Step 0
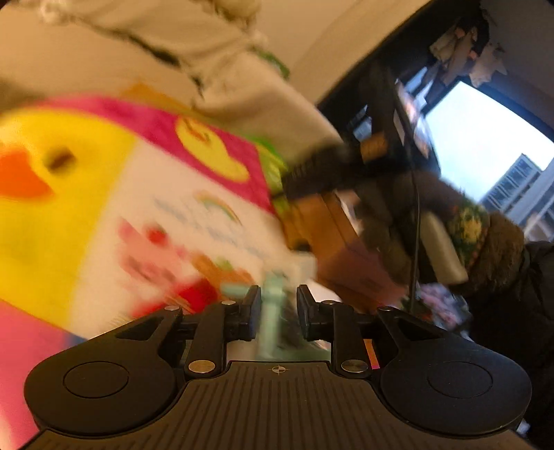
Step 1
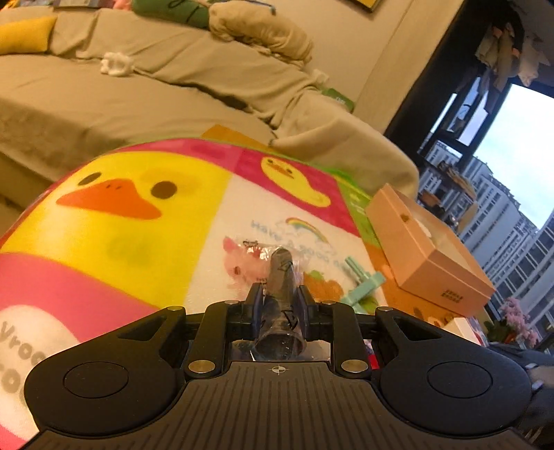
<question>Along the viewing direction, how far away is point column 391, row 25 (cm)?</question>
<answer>94.4</answer>
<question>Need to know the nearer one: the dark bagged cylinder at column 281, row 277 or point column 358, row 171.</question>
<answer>dark bagged cylinder at column 281, row 277</answer>
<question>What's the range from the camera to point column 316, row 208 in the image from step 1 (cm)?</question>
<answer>34.9</answer>
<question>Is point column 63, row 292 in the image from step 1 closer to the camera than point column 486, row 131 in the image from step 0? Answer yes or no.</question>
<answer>yes</answer>
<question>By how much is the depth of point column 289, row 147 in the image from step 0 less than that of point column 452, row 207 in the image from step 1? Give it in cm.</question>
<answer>128.1</answer>
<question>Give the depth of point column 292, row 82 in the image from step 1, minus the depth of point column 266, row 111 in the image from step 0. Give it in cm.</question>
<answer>48.6</answer>
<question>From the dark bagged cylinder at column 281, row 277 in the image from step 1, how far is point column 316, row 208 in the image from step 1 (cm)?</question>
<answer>21.0</answer>
